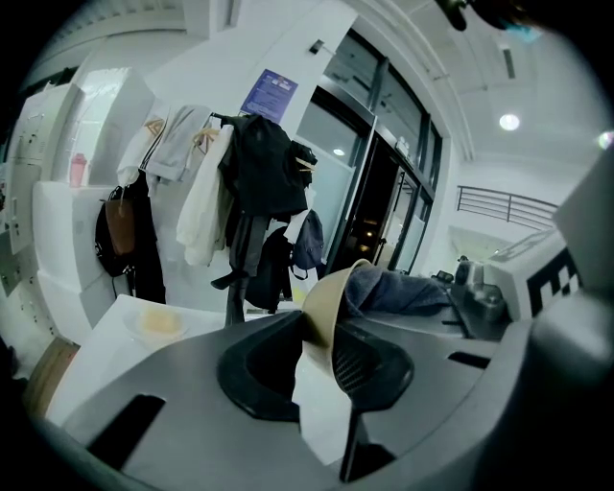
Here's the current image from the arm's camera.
Prompt: Compared with the spot at (306, 289), is the spot at (369, 253) farther from the camera?
(A) No
(B) Yes
Response: B

Prompt: Depth check: which is nearer the camera, the spot at (439, 249) or the spot at (401, 193)?
(A) the spot at (401, 193)
(B) the spot at (439, 249)
Response: A

Prompt: How far from the camera would you say the spot at (341, 148) is?
(A) 5 ft
(B) 21 ft
(C) 8 ft
(D) 13 ft
Response: A

Prompt: Depth to the spot at (422, 272), please.
(A) 27 ft
(B) 9 ft
(C) 5 ft
(D) 16 ft
Response: B

Prompt: In this photo, does the spot at (181, 222) lie less than 3.6 ft from the point the shot was taken from?
(A) Yes
(B) No
Response: A

Prompt: Determine the distance from the spot at (341, 148) to the spot at (181, 222).
(A) 11 ft
(B) 6 ft
(C) 22 ft
(D) 42 ft
Response: B

